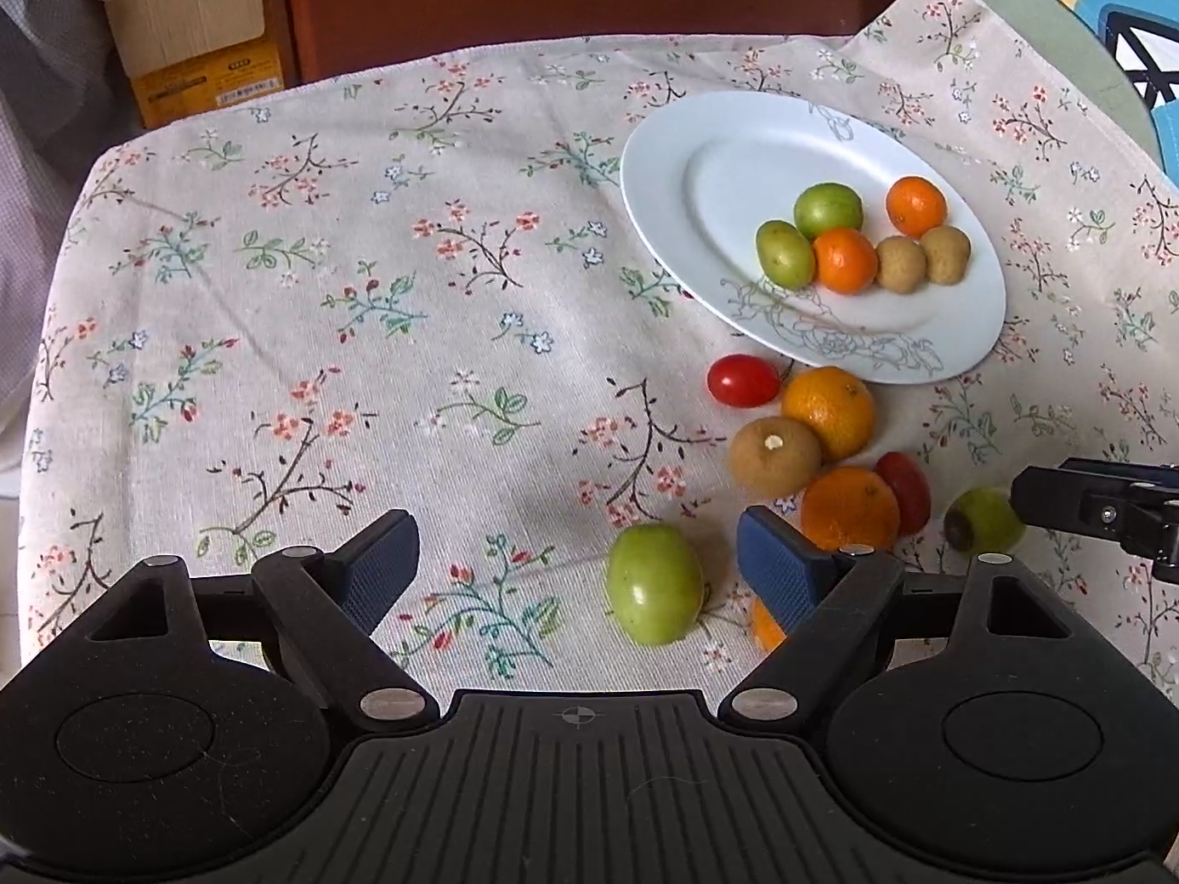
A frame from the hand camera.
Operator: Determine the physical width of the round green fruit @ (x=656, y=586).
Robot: roughly 2.8 cm
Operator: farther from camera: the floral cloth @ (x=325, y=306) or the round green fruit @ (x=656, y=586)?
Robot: My answer is the floral cloth.
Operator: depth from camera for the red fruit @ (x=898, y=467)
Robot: Close to 20.2 cm.
